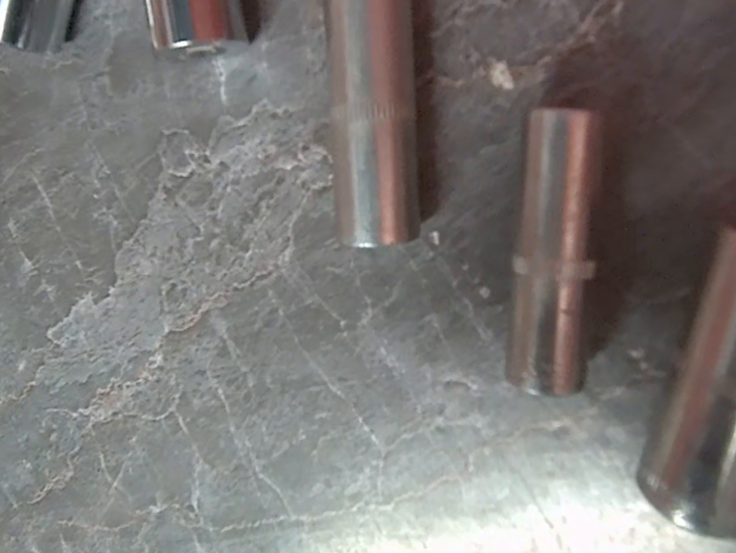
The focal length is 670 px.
1. For a two-finger grasp, how wide is the slim chrome socket at <553, 266>, in centimeters? Digits only.
1.3
2. How far is the slim chrome socket at <553, 266> from where the picture was taken, in centimeters? Digits only.
11.7
